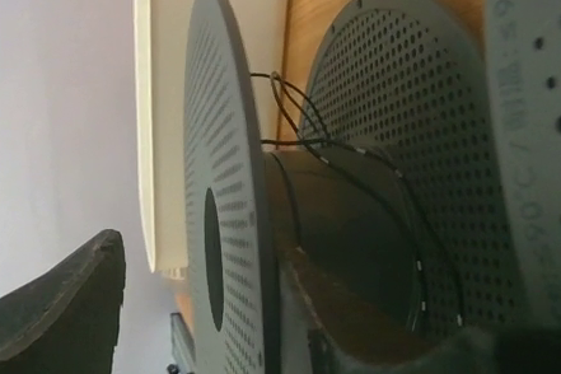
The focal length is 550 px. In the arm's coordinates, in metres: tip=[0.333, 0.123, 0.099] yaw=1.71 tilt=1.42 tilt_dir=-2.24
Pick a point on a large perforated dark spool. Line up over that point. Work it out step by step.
Large perforated dark spool: at (396, 82)
Going straight down, the gripper lands at: (446, 230)
Offset right in the image ~ -0.030 m
Offset up in the image ~ 0.048 m
Image right, in the arm's axes = (cos(yaw), sin(yaw)) = (cos(1.71), sin(1.71)) = (-0.139, 0.990)
Image up, in the arm's axes = (-sin(yaw), cos(yaw)) = (-0.990, -0.139)
Move = offset right * image right + offset up * image up = -0.030 * (-0.139, 0.990) + 0.048 * (-0.990, -0.139) = (-0.043, -0.036) m
Goal = tip + move = (0.333, 0.123) + (-0.043, -0.036) = (0.290, 0.087) m
Length of the move = sqrt((-0.043)**2 + (-0.036)**2) = 0.056 m
Lined up before moving (within 0.02 m)? 0.056 >= 0.02, so no
